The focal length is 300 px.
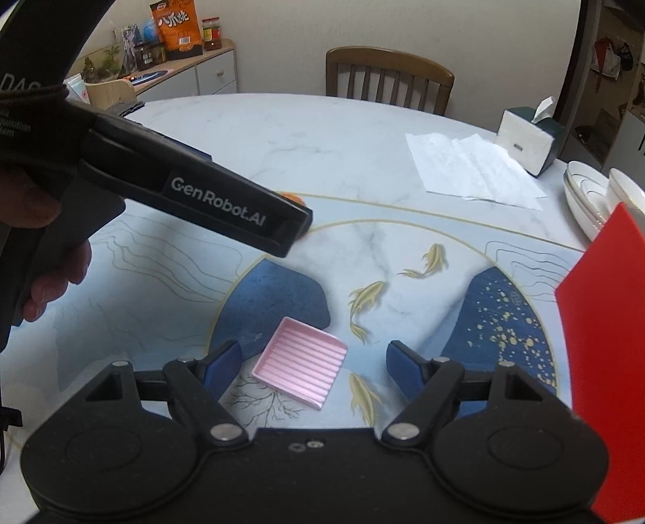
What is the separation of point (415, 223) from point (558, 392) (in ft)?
0.615

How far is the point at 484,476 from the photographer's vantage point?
3.7 cm

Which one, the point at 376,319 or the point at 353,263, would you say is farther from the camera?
the point at 353,263

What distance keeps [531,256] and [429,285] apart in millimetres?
129

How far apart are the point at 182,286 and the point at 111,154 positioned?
0.151 metres

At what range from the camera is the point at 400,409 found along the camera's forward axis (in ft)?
0.506

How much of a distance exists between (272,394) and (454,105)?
3.903 feet

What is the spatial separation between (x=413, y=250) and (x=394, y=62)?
37.18 inches

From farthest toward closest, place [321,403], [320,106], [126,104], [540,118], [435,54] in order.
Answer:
1. [435,54]
2. [126,104]
3. [320,106]
4. [540,118]
5. [321,403]

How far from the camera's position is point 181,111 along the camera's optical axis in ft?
1.448

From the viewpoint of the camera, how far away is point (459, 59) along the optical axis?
2.558ft

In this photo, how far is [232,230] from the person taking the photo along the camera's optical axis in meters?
0.094

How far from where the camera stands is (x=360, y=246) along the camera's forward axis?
0.769ft

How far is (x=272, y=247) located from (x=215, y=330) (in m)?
0.105

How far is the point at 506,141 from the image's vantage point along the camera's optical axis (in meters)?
0.347

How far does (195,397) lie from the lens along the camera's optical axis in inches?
2.66

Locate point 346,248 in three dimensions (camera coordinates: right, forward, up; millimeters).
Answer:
(24, 232, 21)

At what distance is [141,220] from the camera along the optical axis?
9.90 inches

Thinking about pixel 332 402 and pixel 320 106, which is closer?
pixel 332 402

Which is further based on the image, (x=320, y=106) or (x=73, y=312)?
(x=320, y=106)

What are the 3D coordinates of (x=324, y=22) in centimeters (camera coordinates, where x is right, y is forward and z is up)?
(3.2, 77.7, 89.1)

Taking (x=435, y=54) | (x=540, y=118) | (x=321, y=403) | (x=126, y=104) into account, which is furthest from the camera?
(x=435, y=54)

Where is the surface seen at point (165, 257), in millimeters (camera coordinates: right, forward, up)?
(-121, 222, 15)
